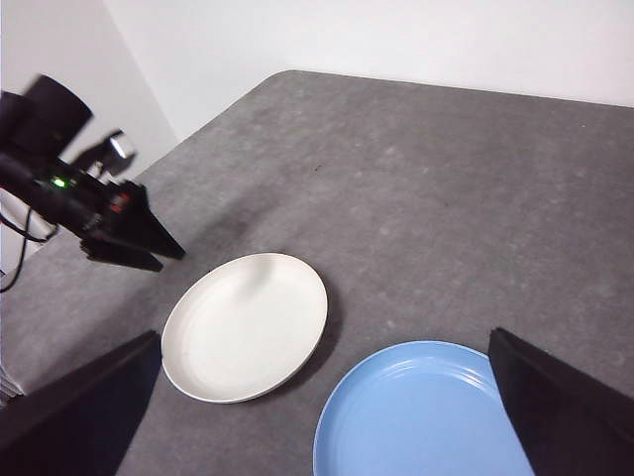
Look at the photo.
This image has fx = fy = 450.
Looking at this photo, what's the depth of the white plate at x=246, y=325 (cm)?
Maybe 52.7 cm.
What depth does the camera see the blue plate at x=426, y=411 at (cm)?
Approximately 41.3 cm.
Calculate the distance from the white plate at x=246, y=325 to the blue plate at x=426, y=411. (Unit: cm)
22.5 cm
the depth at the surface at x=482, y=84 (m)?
Somewhere near 0.775 m.
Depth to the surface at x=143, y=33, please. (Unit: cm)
Roughly 122.5 cm from the viewpoint.
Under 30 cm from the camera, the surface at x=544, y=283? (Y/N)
N
